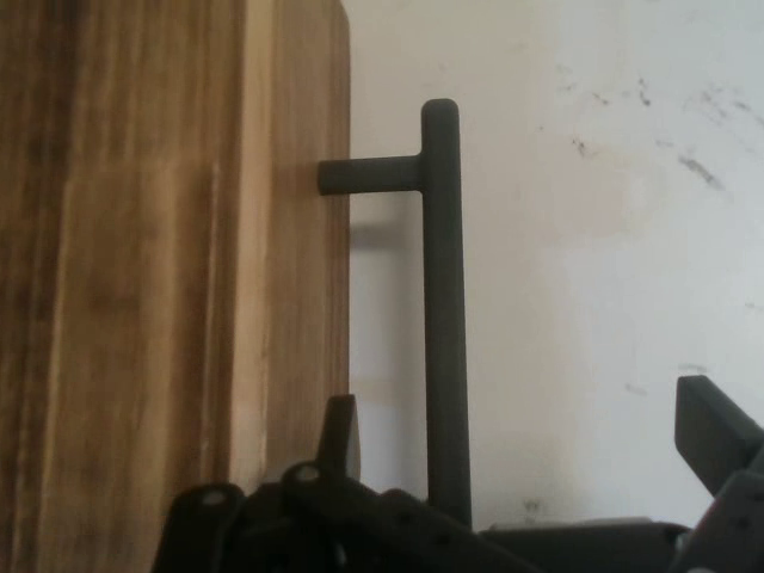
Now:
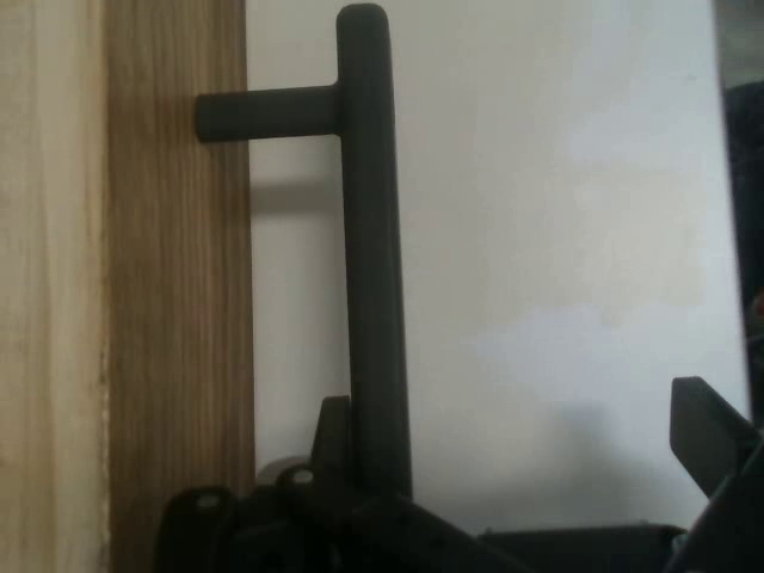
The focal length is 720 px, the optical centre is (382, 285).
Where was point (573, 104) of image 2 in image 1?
out of view
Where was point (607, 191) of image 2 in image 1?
out of view
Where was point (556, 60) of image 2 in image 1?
out of view
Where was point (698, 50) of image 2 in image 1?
out of view
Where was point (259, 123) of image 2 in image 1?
moved
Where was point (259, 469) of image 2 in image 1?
out of view
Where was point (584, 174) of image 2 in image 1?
out of view
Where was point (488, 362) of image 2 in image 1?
out of view
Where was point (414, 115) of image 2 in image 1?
out of view
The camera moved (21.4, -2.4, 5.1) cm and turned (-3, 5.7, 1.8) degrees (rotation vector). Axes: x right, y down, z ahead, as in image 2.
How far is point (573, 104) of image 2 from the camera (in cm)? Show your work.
Same point in image 1: out of view, so can't triangulate
Depth by eye ≈ 26.2 cm
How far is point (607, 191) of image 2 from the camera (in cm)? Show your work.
Same point in image 1: out of view, so can't triangulate
Depth by eye ≈ 25.6 cm
